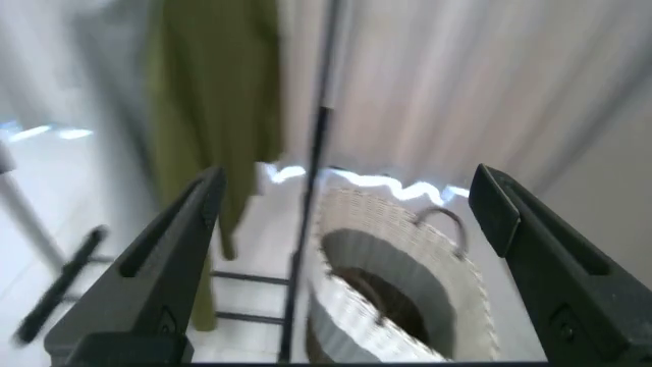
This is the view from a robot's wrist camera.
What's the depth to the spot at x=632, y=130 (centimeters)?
The spot at x=632, y=130 lies at roughly 104.0 centimeters from the camera.

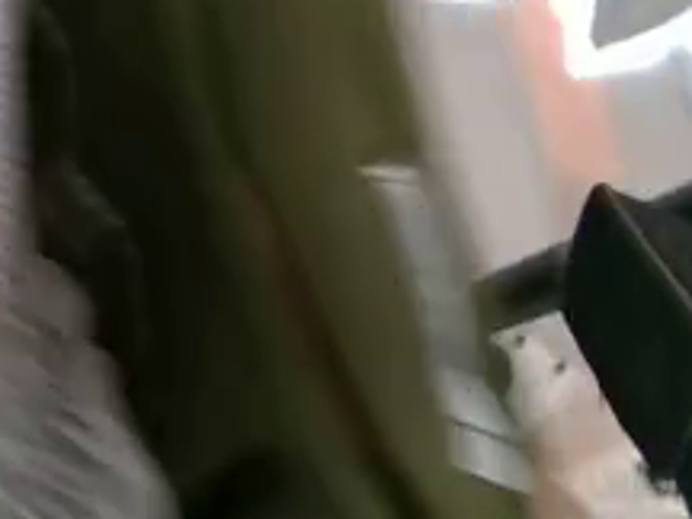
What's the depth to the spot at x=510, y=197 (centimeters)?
The spot at x=510, y=197 lies at roughly 145.6 centimeters from the camera.

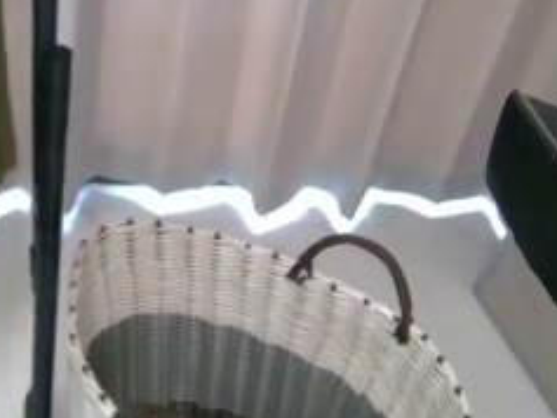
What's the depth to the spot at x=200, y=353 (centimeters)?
The spot at x=200, y=353 lies at roughly 106.3 centimeters from the camera.

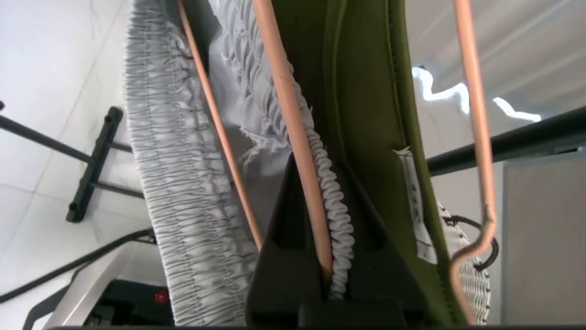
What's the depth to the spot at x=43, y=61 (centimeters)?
The spot at x=43, y=61 lies at roughly 104.3 centimeters from the camera.

